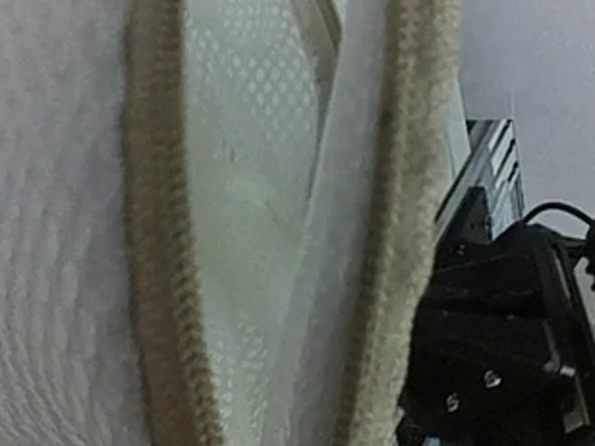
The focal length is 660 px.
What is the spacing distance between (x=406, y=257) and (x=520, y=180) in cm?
66.0

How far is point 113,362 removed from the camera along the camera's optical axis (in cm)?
7.2

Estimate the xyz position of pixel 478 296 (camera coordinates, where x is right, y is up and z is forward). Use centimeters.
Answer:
(6.5, -2.7, 23.1)

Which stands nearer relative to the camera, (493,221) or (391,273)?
(391,273)

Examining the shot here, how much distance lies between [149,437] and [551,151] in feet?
2.109

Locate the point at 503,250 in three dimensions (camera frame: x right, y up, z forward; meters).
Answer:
(0.081, -0.011, 0.251)

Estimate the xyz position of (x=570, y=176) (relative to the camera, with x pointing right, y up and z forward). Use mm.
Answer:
(286, 46, 651)

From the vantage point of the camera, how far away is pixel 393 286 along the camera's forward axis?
0.067 metres

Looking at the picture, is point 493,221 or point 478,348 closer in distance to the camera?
point 478,348

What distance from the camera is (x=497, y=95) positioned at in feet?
2.065

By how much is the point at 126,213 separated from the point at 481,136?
2.005ft

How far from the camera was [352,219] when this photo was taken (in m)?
0.067

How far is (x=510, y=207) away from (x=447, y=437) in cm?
48.6

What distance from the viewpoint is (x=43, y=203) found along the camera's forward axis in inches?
2.89

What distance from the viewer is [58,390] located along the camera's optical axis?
7.8cm

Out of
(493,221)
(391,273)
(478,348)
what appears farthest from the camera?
(493,221)

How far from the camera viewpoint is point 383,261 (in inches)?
2.59

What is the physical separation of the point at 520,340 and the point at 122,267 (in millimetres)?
180

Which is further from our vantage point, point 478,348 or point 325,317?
point 478,348

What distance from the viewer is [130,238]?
70mm

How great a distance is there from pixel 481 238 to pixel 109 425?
550mm

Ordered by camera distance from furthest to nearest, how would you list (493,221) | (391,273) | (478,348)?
(493,221) → (478,348) → (391,273)

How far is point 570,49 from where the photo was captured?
0.565m
